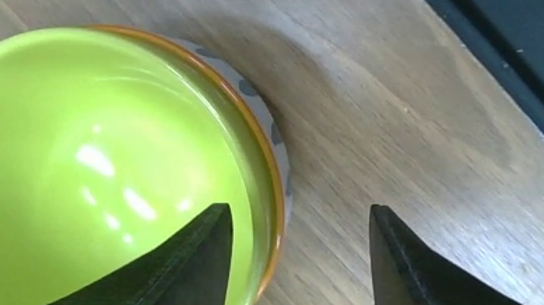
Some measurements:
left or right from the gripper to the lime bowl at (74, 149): Left.
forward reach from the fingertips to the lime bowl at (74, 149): 3.9cm.
